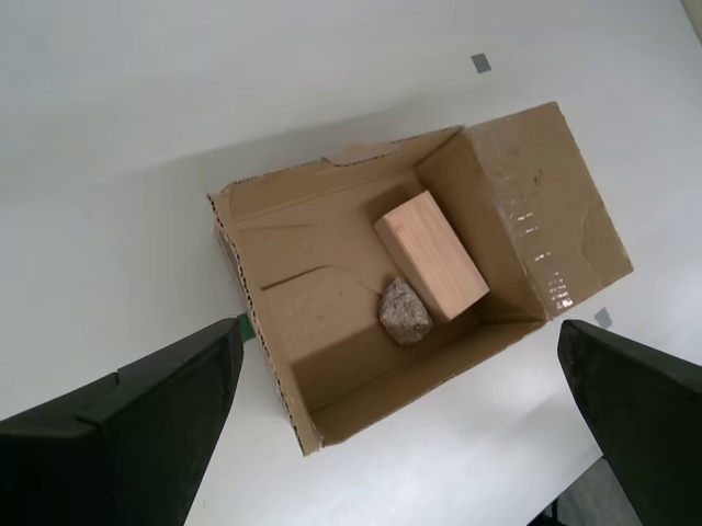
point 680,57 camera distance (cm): 72
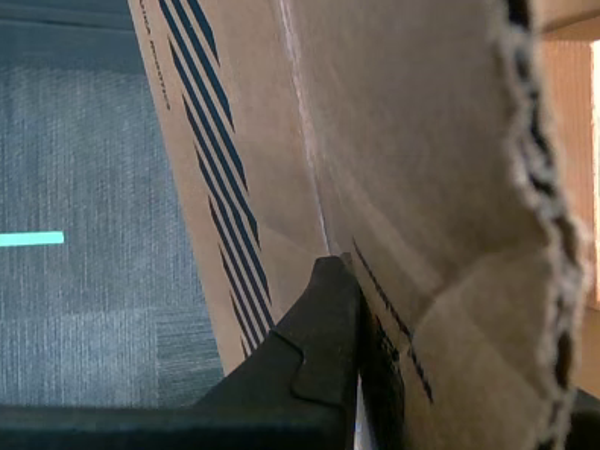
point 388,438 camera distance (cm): 9
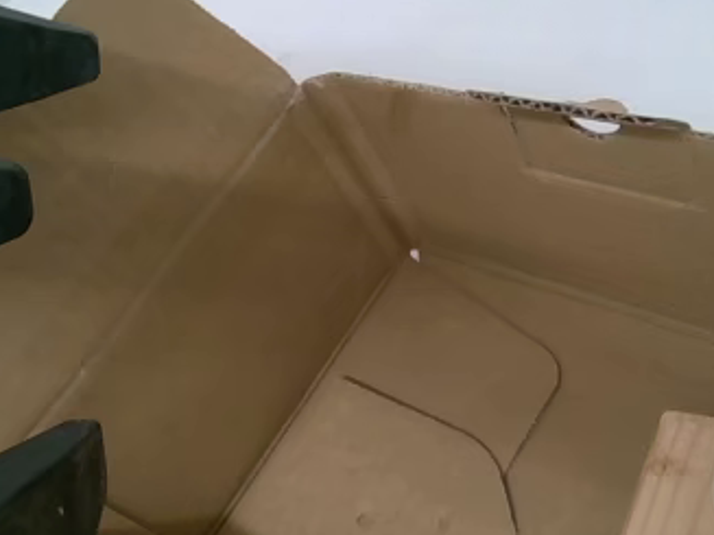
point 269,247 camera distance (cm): 32
